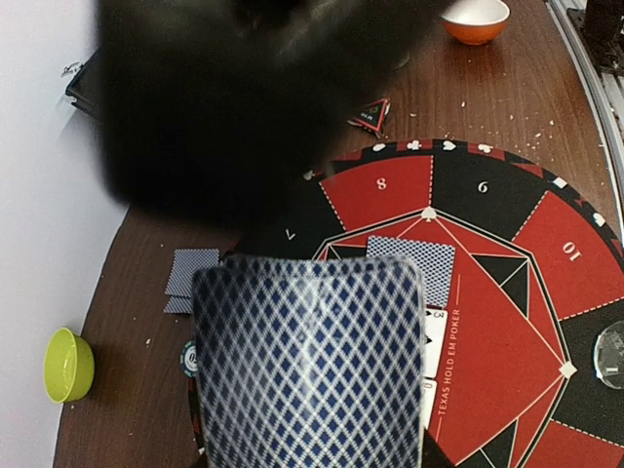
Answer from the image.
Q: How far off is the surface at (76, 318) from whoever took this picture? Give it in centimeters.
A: approximately 42.2 cm
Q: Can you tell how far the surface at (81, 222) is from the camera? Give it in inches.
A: approximately 16.9 in
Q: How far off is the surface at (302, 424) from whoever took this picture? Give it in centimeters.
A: approximately 6.1 cm
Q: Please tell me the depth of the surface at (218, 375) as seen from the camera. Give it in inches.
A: approximately 2.5 in
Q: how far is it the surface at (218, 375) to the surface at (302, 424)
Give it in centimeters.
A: approximately 2.1 cm
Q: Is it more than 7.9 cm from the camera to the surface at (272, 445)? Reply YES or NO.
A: NO
